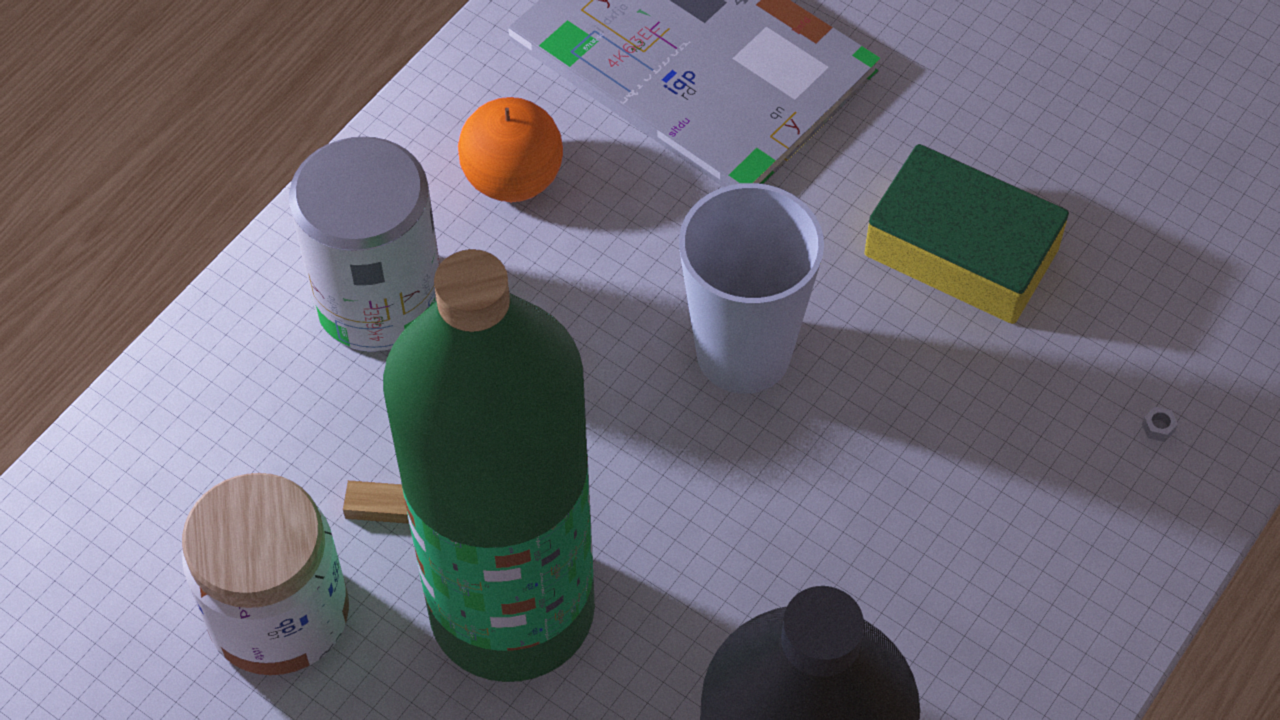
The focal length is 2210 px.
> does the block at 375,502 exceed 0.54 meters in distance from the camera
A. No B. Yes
B. Yes
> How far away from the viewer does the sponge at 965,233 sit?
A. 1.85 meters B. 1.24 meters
B. 1.24 meters
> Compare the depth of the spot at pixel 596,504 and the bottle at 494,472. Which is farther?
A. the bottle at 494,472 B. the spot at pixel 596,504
B. the spot at pixel 596,504
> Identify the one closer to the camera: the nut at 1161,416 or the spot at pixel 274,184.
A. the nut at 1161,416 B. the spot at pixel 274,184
A. the nut at 1161,416
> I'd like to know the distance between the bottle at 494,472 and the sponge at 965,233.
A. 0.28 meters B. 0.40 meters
B. 0.40 meters
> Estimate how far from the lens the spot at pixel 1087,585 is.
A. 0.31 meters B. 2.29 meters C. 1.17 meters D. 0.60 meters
C. 1.17 meters
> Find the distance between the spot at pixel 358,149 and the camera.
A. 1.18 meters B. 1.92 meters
A. 1.18 meters
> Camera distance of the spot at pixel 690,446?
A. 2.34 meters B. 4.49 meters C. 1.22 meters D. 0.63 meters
C. 1.22 meters
